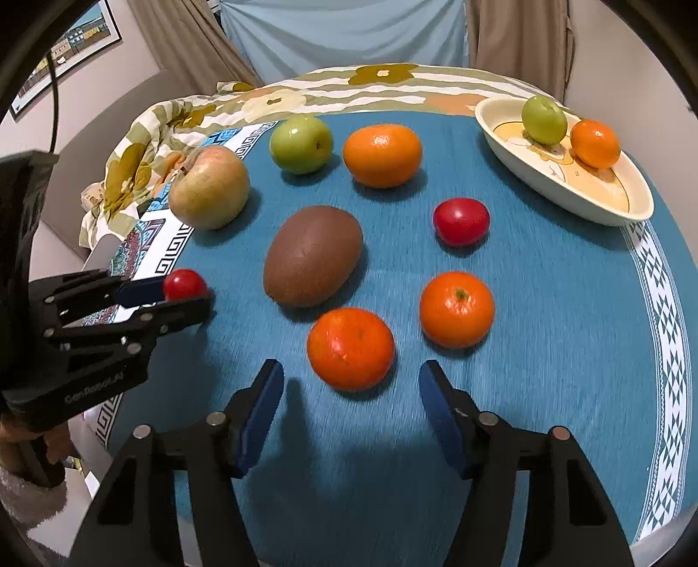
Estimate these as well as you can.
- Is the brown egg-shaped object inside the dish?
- No, it's on the tablecloth.
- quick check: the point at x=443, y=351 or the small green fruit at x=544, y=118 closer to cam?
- The point at x=443, y=351
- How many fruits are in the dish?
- Two fruits
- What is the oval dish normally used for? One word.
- Serving
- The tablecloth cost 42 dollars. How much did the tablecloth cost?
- 42 dollars
